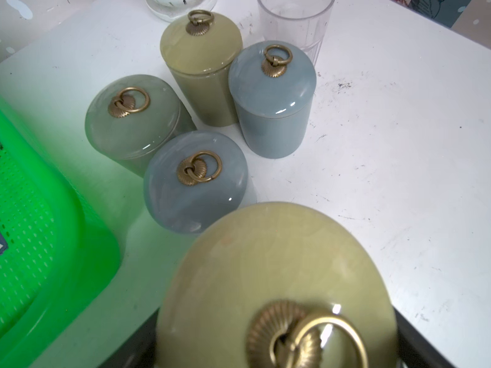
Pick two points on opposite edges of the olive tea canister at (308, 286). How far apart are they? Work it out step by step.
Real span ≈ 7.4 cm
Edges: (169, 286), (385, 286)
Span in pixels = 385 - 169 = 216 px
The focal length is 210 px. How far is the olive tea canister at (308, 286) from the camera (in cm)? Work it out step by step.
Distance from the camera = focal length × real span / span in pixels = 210 × 7.4 / 216 = 7.2 cm
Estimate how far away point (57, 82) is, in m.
0.30
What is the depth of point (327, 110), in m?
0.28
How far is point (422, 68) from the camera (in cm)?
29.8
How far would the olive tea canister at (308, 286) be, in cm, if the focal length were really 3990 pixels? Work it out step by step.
Distance from the camera = focal length × real span / span in pixels = 3990 × 7.4 / 216 = 136.7 cm
